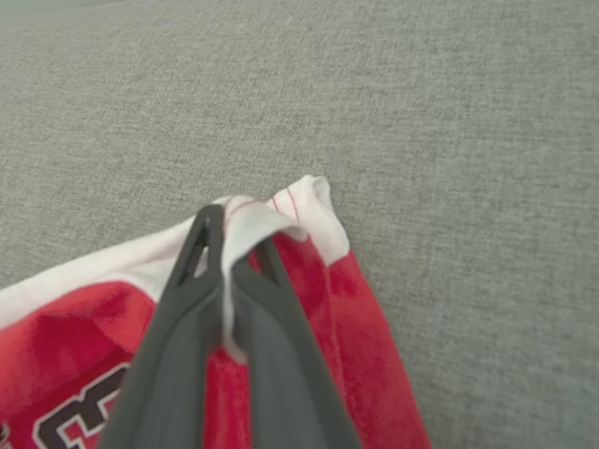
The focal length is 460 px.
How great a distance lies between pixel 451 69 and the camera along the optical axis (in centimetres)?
16.4

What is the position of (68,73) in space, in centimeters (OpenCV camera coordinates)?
(-11.5, -7.6, 21.1)

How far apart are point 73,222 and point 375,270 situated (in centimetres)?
11.2

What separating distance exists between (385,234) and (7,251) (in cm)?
14.4

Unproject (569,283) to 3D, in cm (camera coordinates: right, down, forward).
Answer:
(6.5, 1.4, 12.7)

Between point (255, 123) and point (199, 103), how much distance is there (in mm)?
29

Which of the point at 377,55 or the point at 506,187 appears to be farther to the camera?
the point at 377,55

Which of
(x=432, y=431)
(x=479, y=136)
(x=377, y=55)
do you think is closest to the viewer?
(x=432, y=431)

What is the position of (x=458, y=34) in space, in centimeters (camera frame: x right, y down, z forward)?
(5.6, -6.7, 17.0)

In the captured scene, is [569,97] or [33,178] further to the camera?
[33,178]

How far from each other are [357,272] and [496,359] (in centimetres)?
3.7

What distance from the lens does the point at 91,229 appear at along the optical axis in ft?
0.54

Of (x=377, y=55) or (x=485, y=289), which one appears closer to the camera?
(x=485, y=289)

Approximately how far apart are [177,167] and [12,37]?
6.64 inches

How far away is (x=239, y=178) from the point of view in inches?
6.31

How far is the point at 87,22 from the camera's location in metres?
0.23

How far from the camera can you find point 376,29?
0.18 metres

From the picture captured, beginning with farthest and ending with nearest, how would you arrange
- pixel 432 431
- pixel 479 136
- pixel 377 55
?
pixel 377 55 > pixel 479 136 > pixel 432 431

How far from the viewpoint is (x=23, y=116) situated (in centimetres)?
20.3

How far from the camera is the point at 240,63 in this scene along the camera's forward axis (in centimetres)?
18.6

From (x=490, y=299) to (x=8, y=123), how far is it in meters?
0.21

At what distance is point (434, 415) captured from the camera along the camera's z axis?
122 millimetres

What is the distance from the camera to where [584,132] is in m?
0.14
